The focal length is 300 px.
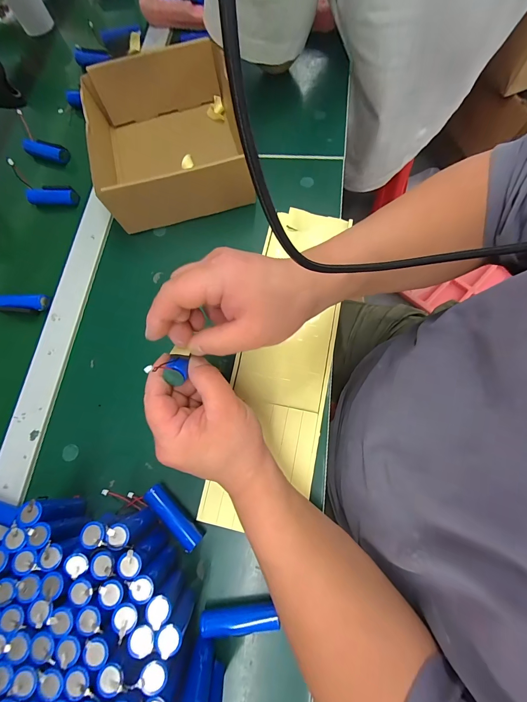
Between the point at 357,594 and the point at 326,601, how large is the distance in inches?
0.91

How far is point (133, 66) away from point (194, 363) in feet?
1.363

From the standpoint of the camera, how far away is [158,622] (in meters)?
0.213

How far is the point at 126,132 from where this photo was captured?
438 mm

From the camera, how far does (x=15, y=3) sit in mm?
511

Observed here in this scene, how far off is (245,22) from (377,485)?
52.0 cm

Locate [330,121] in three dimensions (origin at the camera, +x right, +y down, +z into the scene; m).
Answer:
(0.092, -0.317, 0.420)

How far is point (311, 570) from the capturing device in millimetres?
217

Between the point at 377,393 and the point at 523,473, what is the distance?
146 millimetres

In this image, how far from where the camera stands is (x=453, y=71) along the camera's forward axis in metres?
0.435

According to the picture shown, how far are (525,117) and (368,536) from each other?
1169 mm

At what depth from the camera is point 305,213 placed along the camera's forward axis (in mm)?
372

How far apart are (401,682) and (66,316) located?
0.442 m

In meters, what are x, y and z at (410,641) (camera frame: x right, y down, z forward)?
(0.102, 0.201, 0.211)

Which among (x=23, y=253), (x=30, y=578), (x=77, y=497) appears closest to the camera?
(x=30, y=578)

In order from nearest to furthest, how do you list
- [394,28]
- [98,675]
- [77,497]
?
[98,675] → [77,497] → [394,28]

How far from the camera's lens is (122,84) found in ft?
1.319

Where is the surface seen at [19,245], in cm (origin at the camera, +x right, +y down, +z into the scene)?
(-80.6, -35.0, 100.6)

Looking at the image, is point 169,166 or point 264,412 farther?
point 169,166

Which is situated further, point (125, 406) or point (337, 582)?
point (125, 406)

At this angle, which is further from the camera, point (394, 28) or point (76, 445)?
point (394, 28)

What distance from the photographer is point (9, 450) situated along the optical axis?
12.62 inches

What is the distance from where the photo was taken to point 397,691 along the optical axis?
0.632ft
